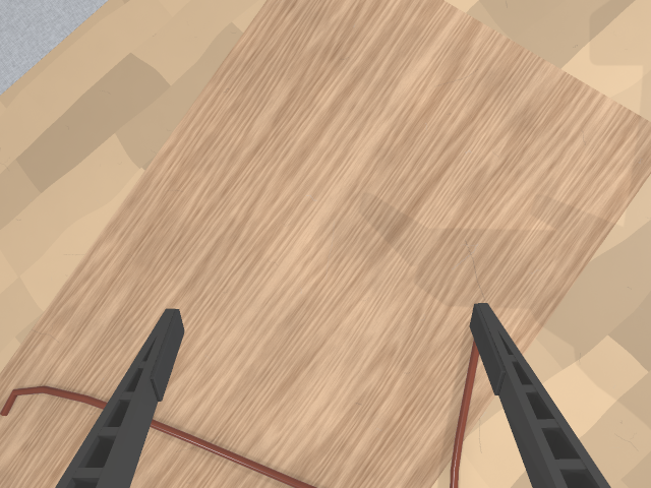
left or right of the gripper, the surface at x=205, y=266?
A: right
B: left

B

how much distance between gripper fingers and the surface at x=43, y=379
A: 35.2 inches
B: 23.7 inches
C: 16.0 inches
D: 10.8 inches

D

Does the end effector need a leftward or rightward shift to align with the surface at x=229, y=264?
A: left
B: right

A

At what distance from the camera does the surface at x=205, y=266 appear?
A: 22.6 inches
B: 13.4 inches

B

